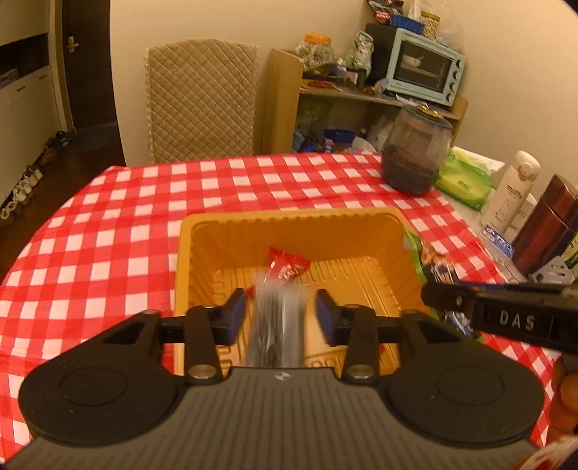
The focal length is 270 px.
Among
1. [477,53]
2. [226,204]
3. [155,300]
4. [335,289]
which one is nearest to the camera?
[155,300]

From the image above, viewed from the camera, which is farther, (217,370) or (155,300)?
(155,300)

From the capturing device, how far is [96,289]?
10.34 inches

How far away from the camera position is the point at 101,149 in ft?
6.461

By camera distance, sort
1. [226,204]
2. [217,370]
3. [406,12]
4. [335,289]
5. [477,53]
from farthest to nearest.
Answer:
1. [406,12]
2. [477,53]
3. [226,204]
4. [335,289]
5. [217,370]

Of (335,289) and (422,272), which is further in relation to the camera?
(335,289)

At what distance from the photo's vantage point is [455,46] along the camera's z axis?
88.8cm

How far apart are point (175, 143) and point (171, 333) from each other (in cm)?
102.5

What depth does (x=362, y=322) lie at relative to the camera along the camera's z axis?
0.291ft

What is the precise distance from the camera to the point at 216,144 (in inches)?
40.46

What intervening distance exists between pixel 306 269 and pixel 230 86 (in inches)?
34.44

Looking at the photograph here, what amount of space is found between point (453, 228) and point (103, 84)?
303.7 centimetres

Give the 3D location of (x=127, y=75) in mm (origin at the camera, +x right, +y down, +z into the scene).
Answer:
(-687, -680, 912)

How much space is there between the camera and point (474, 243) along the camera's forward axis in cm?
38.9

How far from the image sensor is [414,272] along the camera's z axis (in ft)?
0.948

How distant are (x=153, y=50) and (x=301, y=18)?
2.160 ft

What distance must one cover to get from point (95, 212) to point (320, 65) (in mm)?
966

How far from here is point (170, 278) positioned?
0.294 meters

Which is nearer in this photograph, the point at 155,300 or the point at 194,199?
the point at 155,300

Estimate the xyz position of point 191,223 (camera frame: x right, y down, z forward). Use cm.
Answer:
(-9.7, -0.5, 27.8)

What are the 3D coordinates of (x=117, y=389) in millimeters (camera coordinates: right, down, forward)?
(-39, 38, 46)

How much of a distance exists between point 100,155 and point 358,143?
81.95 inches

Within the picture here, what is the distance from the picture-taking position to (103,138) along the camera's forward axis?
212.2 cm
